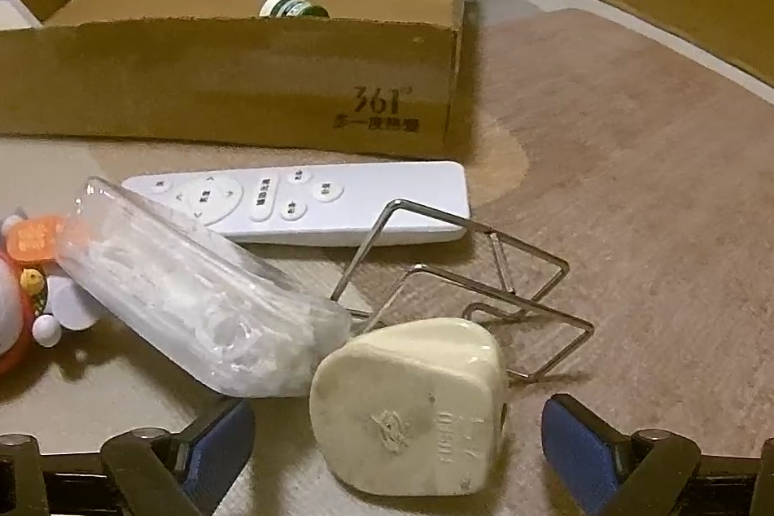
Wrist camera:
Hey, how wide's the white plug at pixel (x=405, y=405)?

51 mm.

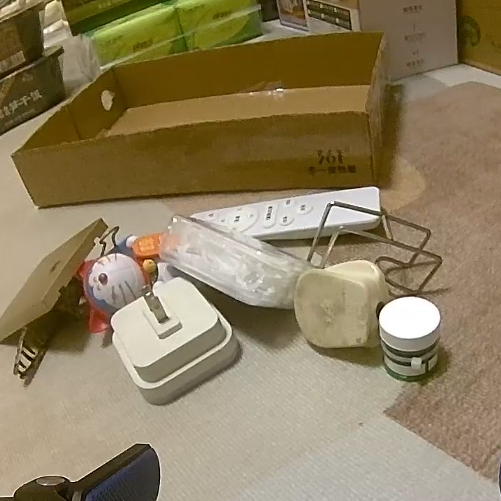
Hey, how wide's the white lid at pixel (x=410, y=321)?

31 mm.

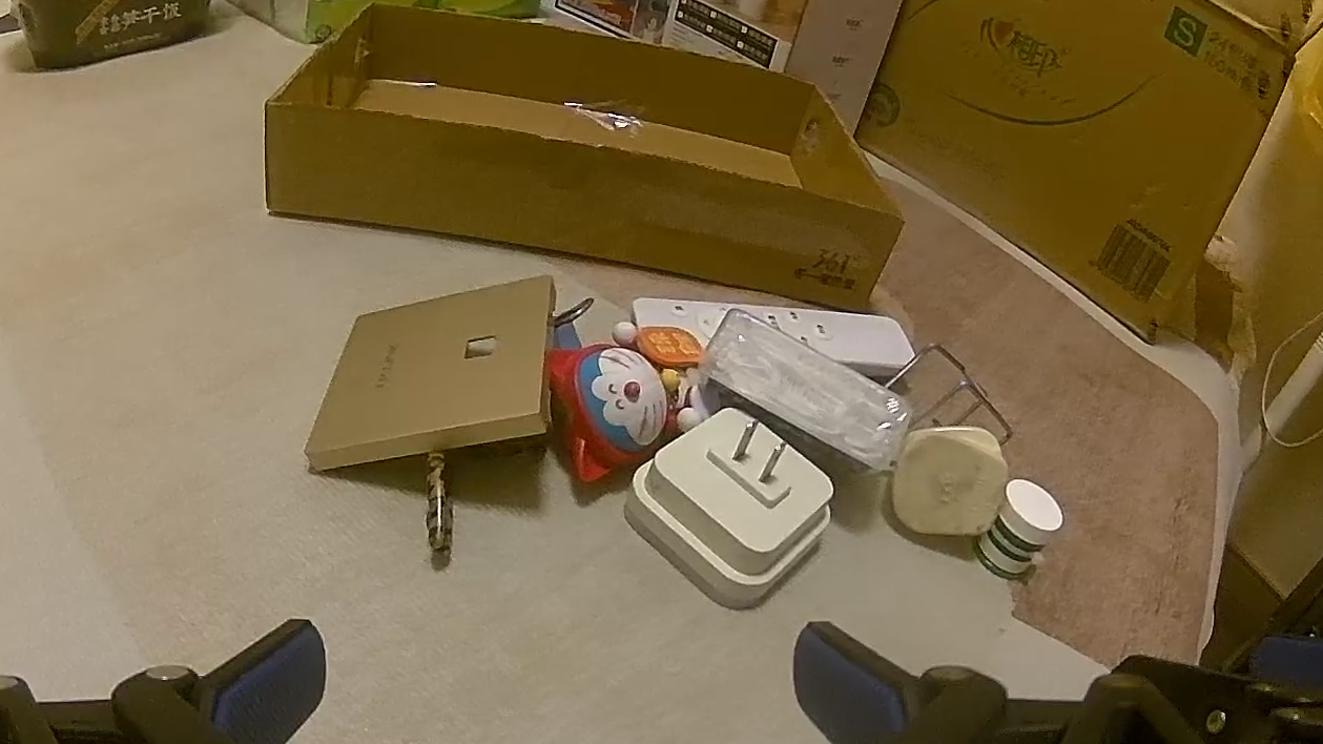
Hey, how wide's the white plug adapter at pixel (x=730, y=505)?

64 mm.

